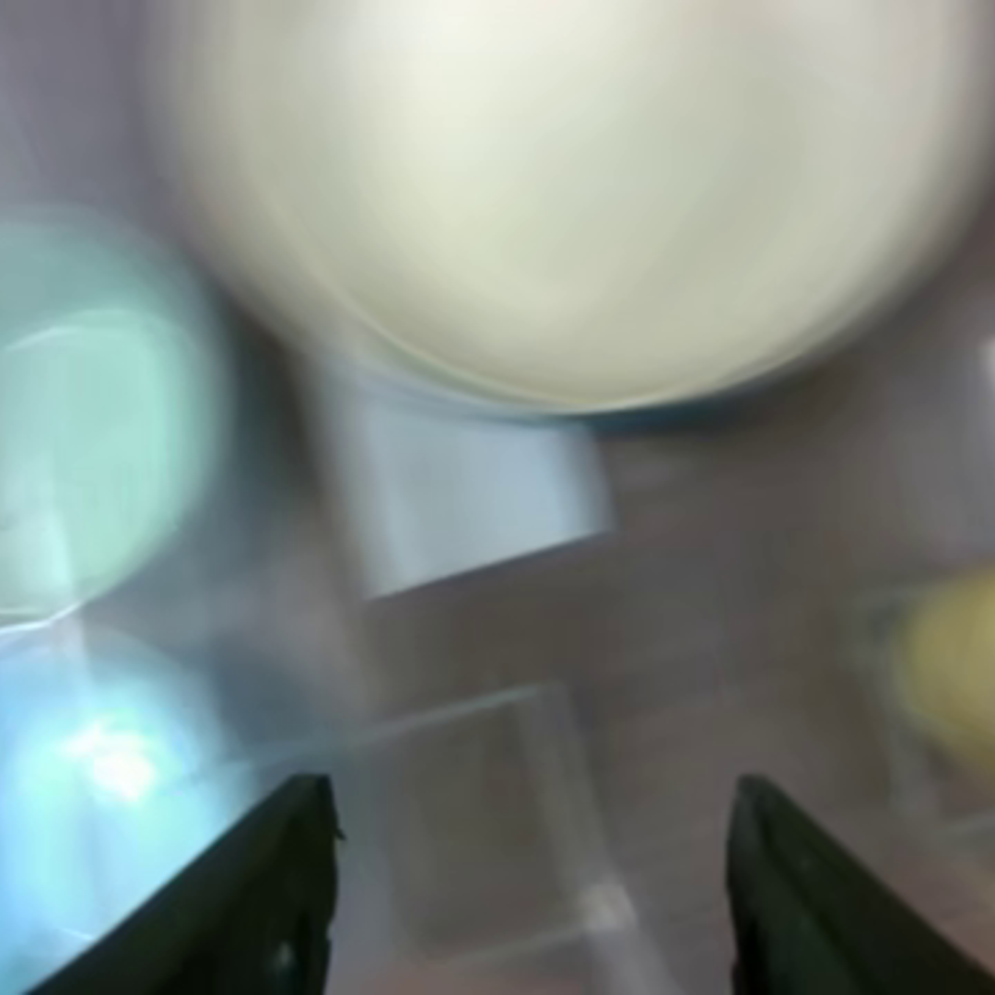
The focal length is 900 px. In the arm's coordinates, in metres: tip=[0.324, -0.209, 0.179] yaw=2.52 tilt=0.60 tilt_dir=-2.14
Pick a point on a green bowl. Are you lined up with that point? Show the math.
Green bowl: at (12, 404)
Going straight down, the gripper lands at: (557, 694)
Gap right in the image: about -0.184 m
Gap up in the image: about 0.093 m
Image right, in the arm's axes = (cos(yaw), sin(yaw)) = (cos(2.52), sin(2.52)) = (-0.813, 0.582)
Image up, in the arm's axes = (-sin(yaw), cos(yaw)) = (-0.582, -0.813)
Move = gap right * image right + gap up * image up = -0.184 * (-0.813, 0.582) + 0.093 * (-0.582, -0.813) = (0.095, -0.183) m
Target = tip + move = (0.324, -0.209) + (0.095, -0.183) = (0.419, -0.392) m
Distance to move = sqrt(0.095^2 + (-0.183)^2) = 0.206 m
Lined up (within 0.02 m)? 0.206 >= 0.02, so no
